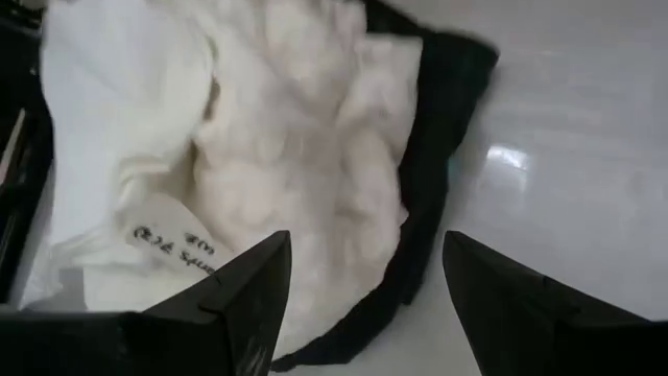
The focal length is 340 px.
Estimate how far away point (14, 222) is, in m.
0.441
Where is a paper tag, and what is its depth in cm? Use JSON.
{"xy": [165, 231], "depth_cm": 17.1}
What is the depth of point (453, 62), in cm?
20.7
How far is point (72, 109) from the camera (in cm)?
18.4
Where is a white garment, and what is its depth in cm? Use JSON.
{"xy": [300, 139], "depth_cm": 17.7}
